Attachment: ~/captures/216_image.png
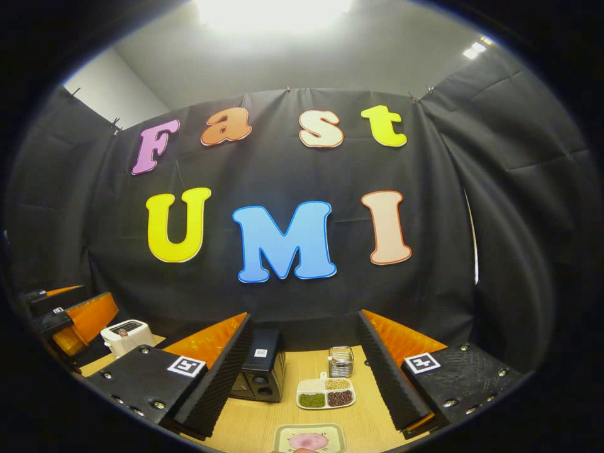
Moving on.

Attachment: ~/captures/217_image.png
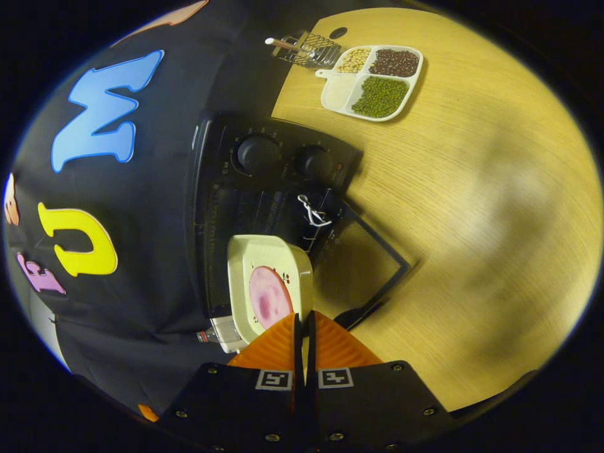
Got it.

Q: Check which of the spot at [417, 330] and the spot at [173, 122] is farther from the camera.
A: The spot at [173, 122].
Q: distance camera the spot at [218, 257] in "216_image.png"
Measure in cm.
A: Approx. 66.5cm.
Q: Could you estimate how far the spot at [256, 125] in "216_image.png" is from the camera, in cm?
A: Approx. 75.3cm.
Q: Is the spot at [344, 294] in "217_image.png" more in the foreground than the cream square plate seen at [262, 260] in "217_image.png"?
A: No.
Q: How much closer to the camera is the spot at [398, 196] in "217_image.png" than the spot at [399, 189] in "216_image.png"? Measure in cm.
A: 50.2cm.
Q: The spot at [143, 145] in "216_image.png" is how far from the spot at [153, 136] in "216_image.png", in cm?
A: Approx. 7.4cm.
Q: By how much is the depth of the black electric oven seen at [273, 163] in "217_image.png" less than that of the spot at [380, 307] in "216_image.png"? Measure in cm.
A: 47.6cm.
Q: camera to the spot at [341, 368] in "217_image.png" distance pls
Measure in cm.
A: Approx. 6.8cm.
